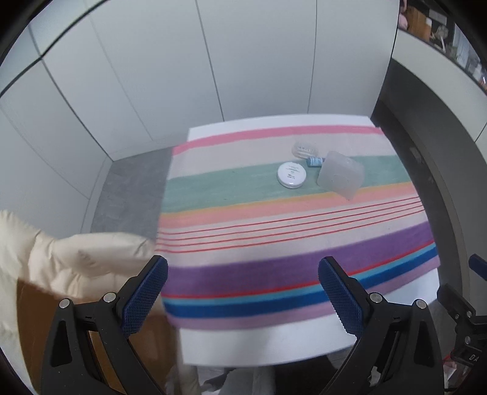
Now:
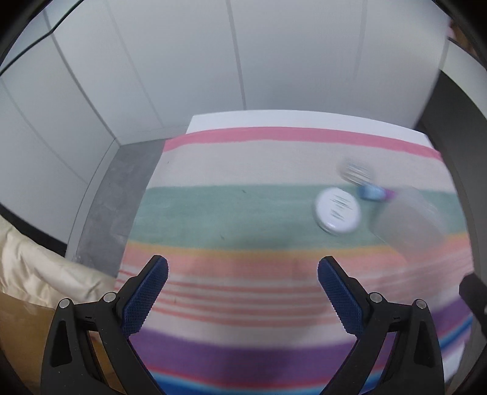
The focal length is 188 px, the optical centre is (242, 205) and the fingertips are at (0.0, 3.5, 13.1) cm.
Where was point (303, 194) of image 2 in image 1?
[270, 168]
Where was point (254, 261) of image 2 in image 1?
[246, 208]
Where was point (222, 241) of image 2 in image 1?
[225, 201]
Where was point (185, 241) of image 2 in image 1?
[201, 205]
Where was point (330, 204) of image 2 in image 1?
[287, 171]
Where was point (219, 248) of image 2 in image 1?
[224, 205]
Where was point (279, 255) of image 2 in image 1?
[260, 204]
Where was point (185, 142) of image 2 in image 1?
[189, 147]
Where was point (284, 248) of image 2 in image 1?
[263, 199]
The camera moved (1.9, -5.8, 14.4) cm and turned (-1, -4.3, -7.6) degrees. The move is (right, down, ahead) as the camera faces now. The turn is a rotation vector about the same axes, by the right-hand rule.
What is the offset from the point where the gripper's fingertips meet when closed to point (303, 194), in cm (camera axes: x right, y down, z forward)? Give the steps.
In image 1: (270, 168)
Lens distortion: small
Without the rotation = (270, 168) rotated by (1, 4.3, 7.6) degrees = (290, 169)
Parallax in y = 169 − 194 = -25 px
Pixels from centre = 169 − 205 = -36 px
Depth = (focal length × move down − pixels from centre × move ahead) ÷ parallax = (188 × (-5.8) − (-36) × 14.4) ÷ (-25) = (-1090.4 − (-518.4)) ÷ (-25) = -572 ÷ (-25) = 22.9 cm
Right of the camera ≈ 7.8 cm
Down from the camera ≈ -1.4 cm
Offset = (right, down, depth) − fingertips = (7.8, -1.4, 22.9) − (0.0, 3.5, 13.1) = (7.8, -4.9, 9.8) cm
Between the fingers? no
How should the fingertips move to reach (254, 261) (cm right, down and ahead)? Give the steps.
In image 1: (246, 208)
Lens distortion: small
Without the rotation = (246, 208) rotated by (1, 4.3, 7.6) degrees = (260, 206)
Parallax in y = 206 − 261 = -55 px
Pixels from centre = 206 − 205 = 1 px
Depth = (focal length × move down − pixels from centre × move ahead) ÷ parallax = (188 × (-5.8) − 1 × 14.4) ÷ (-55) = (-1090.4 − 14.4) ÷ (-55) = -1104.8 ÷ (-55) = 20.1 cm
Right of the camera ≈ 1.3 cm
Down from the camera ≈ 6.2 cm
Offset = (right, down, depth) − fingertips = (1.3, 6.2, 20.1) − (0.0, 3.5, 13.1) = (1.3, 2.7, 7.0) cm
Between the fingers? no
